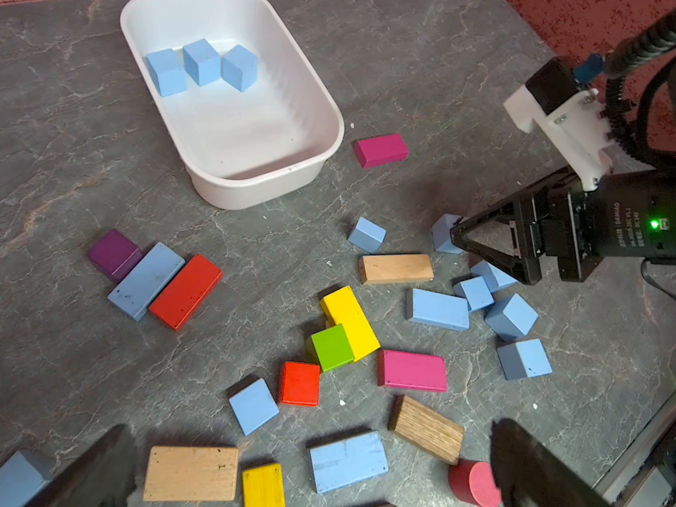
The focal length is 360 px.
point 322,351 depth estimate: 30.4 cm
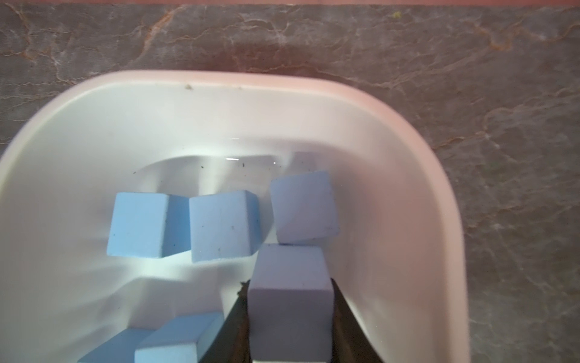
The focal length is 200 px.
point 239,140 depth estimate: 11.0 cm
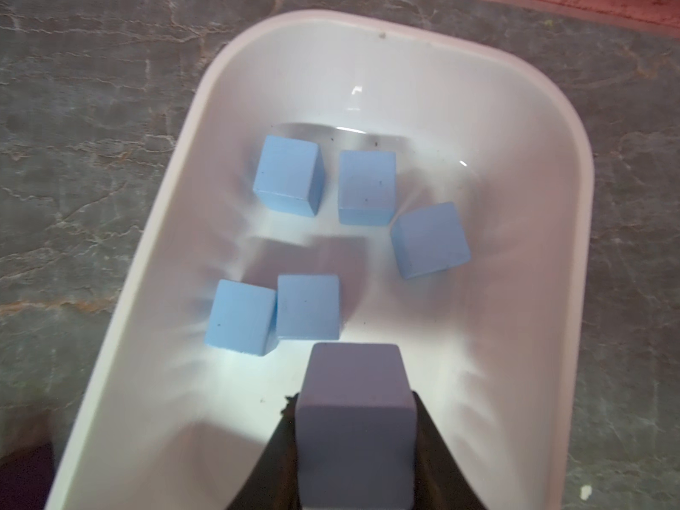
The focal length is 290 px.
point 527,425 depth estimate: 10.7 cm
